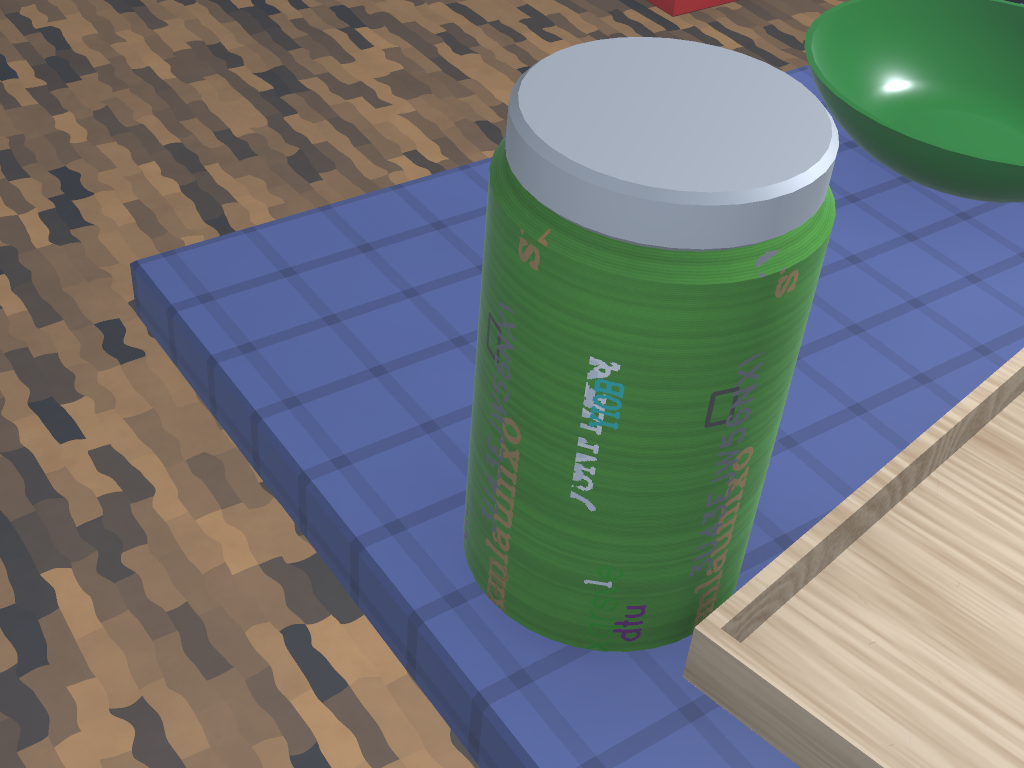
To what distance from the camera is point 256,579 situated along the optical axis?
4.333 ft

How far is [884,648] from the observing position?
38.0 cm

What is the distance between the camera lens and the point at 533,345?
1.041 feet

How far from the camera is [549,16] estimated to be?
2.341m

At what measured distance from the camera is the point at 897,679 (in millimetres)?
372

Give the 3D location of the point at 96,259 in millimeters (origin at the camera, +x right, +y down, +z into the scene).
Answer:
(-522, -156, 1703)

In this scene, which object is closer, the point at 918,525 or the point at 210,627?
the point at 918,525

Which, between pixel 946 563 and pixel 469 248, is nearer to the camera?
pixel 946 563

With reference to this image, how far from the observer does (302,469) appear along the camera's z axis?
426mm

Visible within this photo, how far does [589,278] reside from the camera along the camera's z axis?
0.296 m

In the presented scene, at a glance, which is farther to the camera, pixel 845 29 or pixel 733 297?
pixel 845 29

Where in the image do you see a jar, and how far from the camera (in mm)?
(638, 331), 301 mm

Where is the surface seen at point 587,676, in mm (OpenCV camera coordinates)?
(21, 80, 372)

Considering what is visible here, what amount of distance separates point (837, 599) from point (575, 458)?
0.111 metres

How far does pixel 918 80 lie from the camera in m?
0.643

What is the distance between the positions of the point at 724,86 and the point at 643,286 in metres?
0.060

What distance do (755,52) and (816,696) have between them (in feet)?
6.754

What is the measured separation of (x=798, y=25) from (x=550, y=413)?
2215 mm
